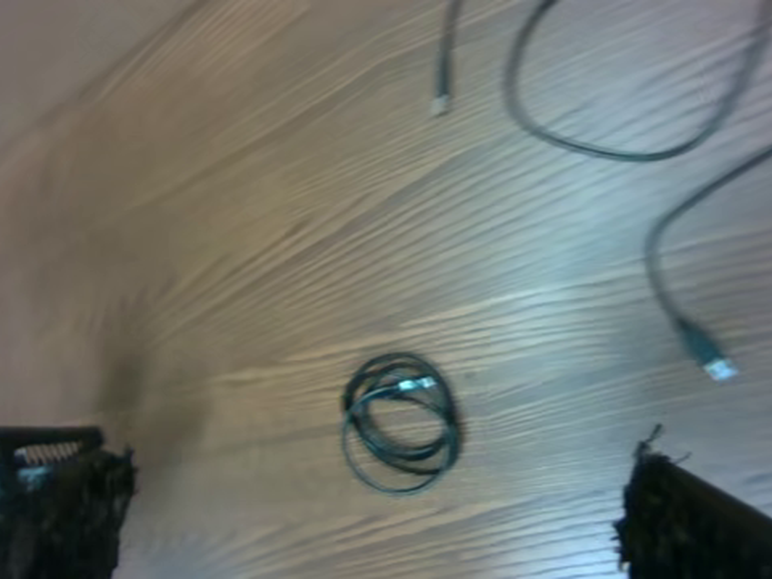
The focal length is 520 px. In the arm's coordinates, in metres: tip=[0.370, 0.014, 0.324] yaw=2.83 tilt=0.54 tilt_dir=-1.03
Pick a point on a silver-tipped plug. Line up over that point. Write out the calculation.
Silver-tipped plug: at (713, 367)
Going straight down, the gripper lands at: (566, 299)
Gap right in the image: about 0.098 m
Gap up in the image: about -0.041 m
Image right, in the arm's axes = (cos(yaw), sin(yaw)) = (cos(2.83), sin(2.83)) = (-0.952, 0.307)
Image up, in the arm's axes = (-sin(yaw), cos(yaw)) = (-0.307, -0.952)
Move = gap right * image right + gap up * image up = 0.098 * (-0.952, 0.307) + (-0.041) * (-0.307, -0.952) = (-0.081, 0.069) m
Goal = tip + move = (0.370, 0.014) + (-0.081, 0.069) = (0.289, 0.083) m
Length of the move = sqrt((-0.081)^2 + 0.069^2) = 0.106 m
Lined up before moving (within 0.02 m)? 0.106 >= 0.02, so no
